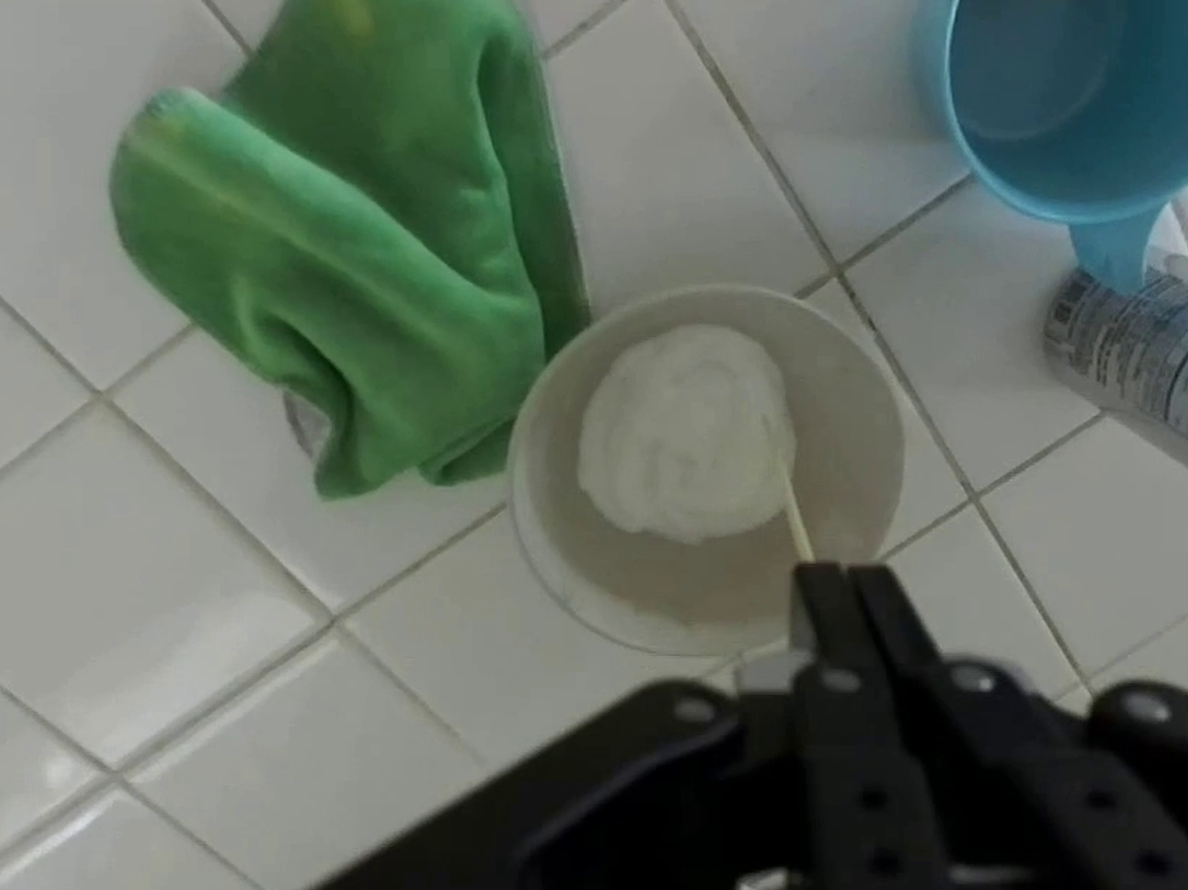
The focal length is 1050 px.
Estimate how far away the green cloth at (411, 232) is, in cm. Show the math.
True size ≈ 13.1 cm
Edge pixels: (156, 284), (566, 202)
Apparent size = √((566 - 156)² + (284 - 202)²) = 418 px
Distance from the camera = focal length · true size / apparent size = 1050 · 13.1 / 418 = 32.9 cm
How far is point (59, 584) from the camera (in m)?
0.38
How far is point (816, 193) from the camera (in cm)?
35.2
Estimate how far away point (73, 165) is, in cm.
31.8
